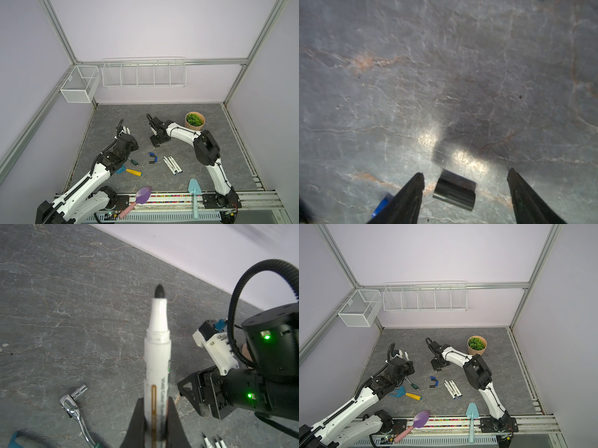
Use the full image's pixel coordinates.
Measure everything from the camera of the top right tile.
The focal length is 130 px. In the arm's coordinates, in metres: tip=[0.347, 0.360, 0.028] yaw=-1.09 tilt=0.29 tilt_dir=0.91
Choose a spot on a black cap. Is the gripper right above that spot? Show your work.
Black cap: pixel (454, 191)
Where the gripper would land: (467, 168)
Error right in the picture ≈ -0.011 m
Error up in the picture ≈ -0.020 m
Picture right, in the arm's axes = (cos(yaw), sin(yaw)) = (cos(-1.09), sin(-1.09)) = (0.462, -0.887)
Picture up, in the arm's axes = (-sin(yaw), cos(yaw)) = (0.887, 0.462)
Move = error right × picture right + error up × picture up = -0.011 × (0.462, -0.887) + (-0.020) × (0.887, 0.462) = (-0.023, 0.001) m
New position = tip + move = (0.347, 0.360) + (-0.023, 0.001) = (0.324, 0.361) m
Distance to move = √((-0.023)² + 0.001²) = 0.023 m
Lined up (within 0.02 m)? 0.023 ≥ 0.02, so no
